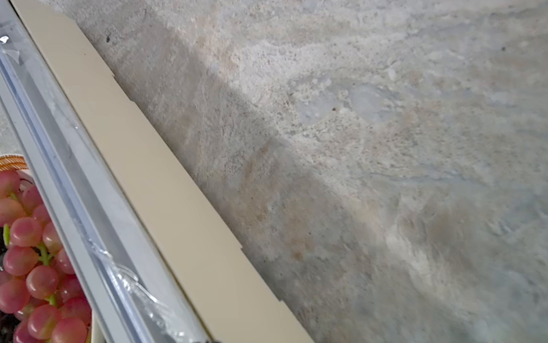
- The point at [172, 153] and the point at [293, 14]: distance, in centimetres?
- 10.3 centimeters
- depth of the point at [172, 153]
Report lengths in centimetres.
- 18.8 centimeters
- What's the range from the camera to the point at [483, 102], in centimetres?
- 15.6 centimeters
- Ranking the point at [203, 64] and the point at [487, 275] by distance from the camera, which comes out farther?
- the point at [203, 64]
